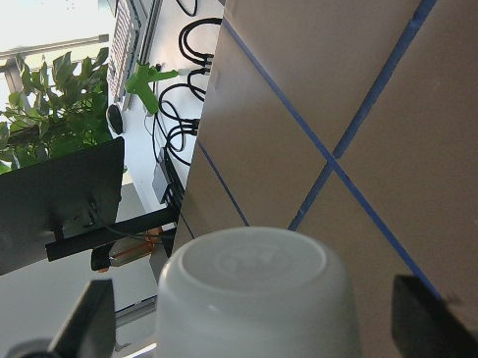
how far from the white cup at (246,291) are the gripper tips right now
Report lengths in centimetres.
=> 2.8 centimetres
